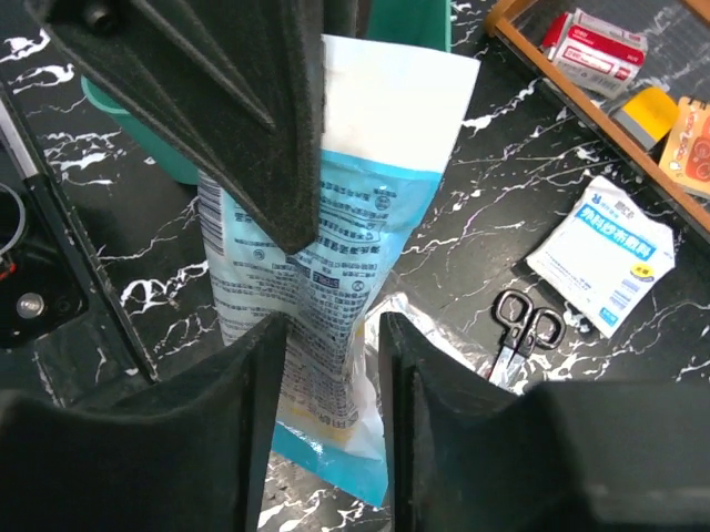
Query: Pixel (658, 221) or pixel (290, 129): which one is farther away from the camera?
Result: pixel (658, 221)
Query: How far are pixel (550, 87) and pixel (658, 221) from each other (cm)? Just the number.
Result: 15.5
Query: depth from camera for pixel (428, 27)
Give it in cm. Just the number.
Result: 31.7
Query: how far away is pixel (290, 129) from pixel (479, 178)
Give it in cm. Just the number.
Result: 31.1
Query: Guess how far pixel (525, 207) is from the lens. Give it in cm. Just the number.
Result: 38.1
Query: So how far away from us is pixel (479, 178) in this picture (cm)? Just the number.
Result: 38.4
Query: Pixel (525, 207) and pixel (646, 109): distance (cm)? Just the number.
Result: 13.6
Query: distance camera pixel (646, 109)
Give it in cm. Just the number.
Result: 37.6
